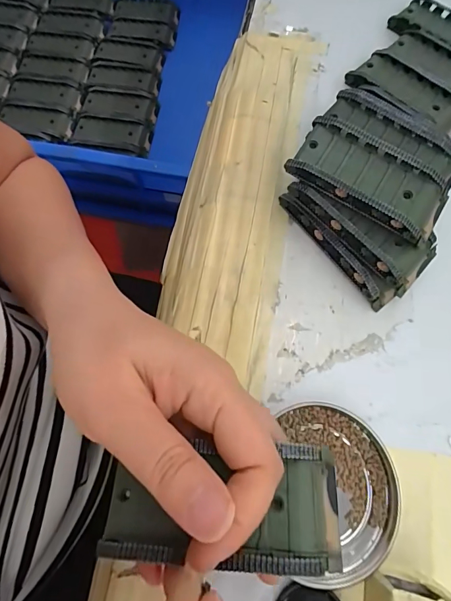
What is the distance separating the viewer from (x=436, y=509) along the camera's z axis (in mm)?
235

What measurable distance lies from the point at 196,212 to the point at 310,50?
19.5 cm

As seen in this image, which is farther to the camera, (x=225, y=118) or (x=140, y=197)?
(x=140, y=197)

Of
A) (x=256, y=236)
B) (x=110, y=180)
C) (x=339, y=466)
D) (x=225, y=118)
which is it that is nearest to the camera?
(x=339, y=466)

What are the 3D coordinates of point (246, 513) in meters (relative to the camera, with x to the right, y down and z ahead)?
(0.008, 0.074, 0.160)

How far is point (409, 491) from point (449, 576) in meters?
0.038

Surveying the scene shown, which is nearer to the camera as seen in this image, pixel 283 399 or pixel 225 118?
pixel 283 399

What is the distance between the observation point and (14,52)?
504mm

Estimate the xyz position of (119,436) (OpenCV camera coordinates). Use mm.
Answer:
(-39, 47, 158)

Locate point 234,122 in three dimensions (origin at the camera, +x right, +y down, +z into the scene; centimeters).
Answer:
(0.8, -14.1, 28.7)

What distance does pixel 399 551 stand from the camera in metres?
0.228

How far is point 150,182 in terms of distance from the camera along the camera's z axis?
0.436m

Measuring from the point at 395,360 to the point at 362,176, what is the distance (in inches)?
4.59

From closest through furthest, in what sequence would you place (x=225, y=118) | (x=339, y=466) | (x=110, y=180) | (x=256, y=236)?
1. (x=339, y=466)
2. (x=256, y=236)
3. (x=225, y=118)
4. (x=110, y=180)

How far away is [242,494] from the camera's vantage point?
16.3 centimetres

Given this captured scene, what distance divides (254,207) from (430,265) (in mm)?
123

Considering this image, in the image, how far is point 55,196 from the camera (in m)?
0.285

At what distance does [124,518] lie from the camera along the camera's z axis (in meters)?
0.188

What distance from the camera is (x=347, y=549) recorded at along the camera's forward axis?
22.9 cm

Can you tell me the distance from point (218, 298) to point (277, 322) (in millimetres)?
40

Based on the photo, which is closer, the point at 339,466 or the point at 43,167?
the point at 339,466

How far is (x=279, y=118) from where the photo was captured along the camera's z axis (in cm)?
29.4

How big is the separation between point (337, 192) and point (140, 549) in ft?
0.658
